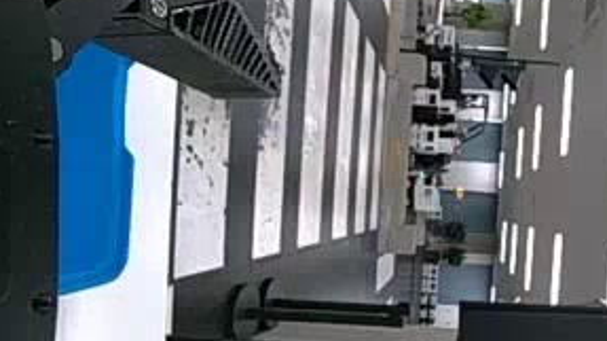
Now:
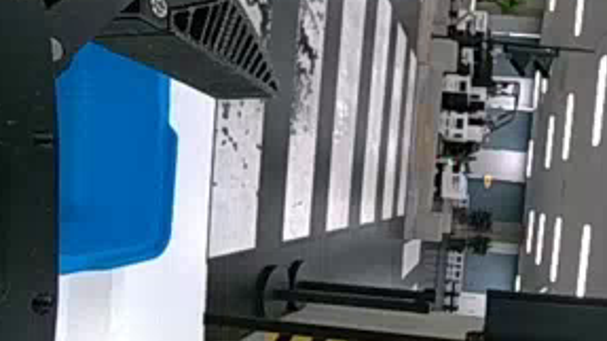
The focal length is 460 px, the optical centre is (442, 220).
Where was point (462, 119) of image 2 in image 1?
[432, 132]
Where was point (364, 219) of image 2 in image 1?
[337, 234]
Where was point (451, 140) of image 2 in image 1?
[422, 153]
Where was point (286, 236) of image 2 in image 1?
[256, 253]
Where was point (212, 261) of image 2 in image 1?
[177, 282]
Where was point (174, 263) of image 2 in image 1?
[133, 287]
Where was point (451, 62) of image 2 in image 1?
[420, 75]
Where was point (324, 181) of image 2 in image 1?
[294, 197]
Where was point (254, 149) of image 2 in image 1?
[221, 166]
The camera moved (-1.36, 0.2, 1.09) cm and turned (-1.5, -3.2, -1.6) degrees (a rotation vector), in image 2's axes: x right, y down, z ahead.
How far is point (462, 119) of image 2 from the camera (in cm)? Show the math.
In image 1: (432, 132)
Lens distortion: small
With the camera's turn undone = (432, 132) rotated by (1.5, 3.2, 1.6) degrees = (460, 120)
Disparity in x = 460 - 462 = -2 px, too small to triangulate
Depth ~ 959.5 cm
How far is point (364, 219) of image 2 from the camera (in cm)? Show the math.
In image 1: (337, 234)
Lens distortion: small
With the camera's turn undone = (337, 234) rotated by (1.5, 3.2, 1.6) degrees = (364, 219)
Disparity in x = 364 - 364 = 0 px, too small to triangulate
Depth ~ 445.2 cm
